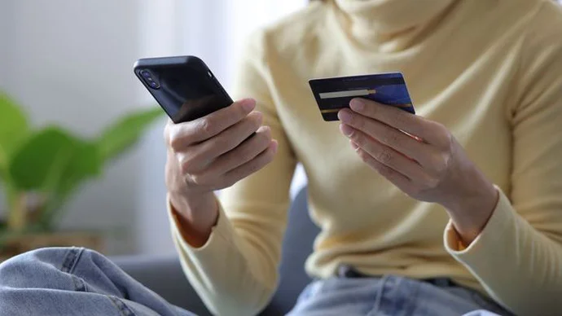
What depth does the camera see the blue credit card at pixel (x=360, y=89) at? (in inches) Say it as you would aloud.
forty-two inches
How far is the black smartphone at pixel (x=182, y=86) located from the blue credit card at pixel (x=360, y=89)? (in inches) Say it as you would aloud.
six inches
